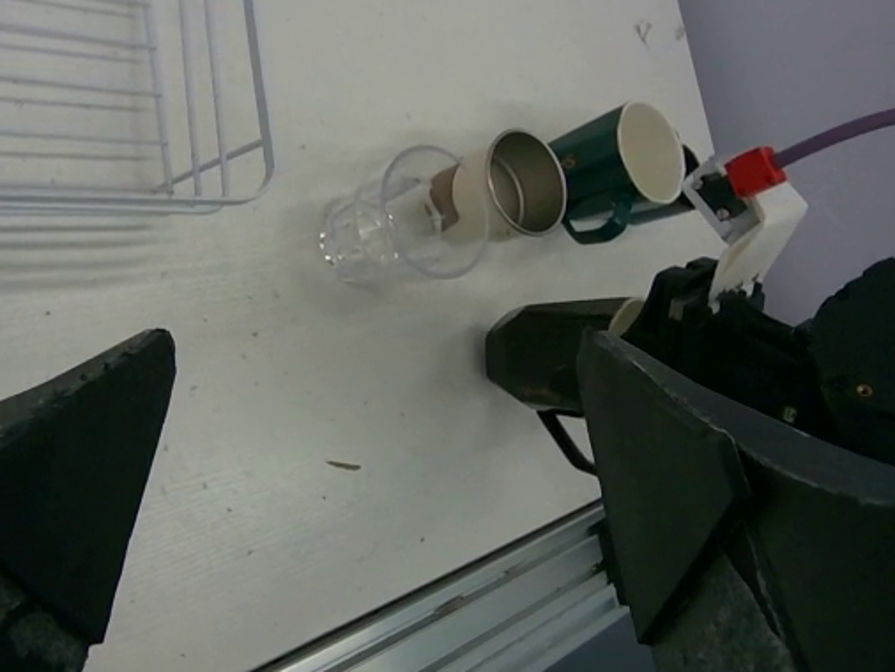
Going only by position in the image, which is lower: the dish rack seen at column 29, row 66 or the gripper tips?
the gripper tips
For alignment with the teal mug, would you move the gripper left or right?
right
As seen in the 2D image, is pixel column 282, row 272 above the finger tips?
yes
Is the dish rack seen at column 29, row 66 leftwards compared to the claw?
yes
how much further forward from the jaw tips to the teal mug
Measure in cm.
approx. 31.5 centimeters
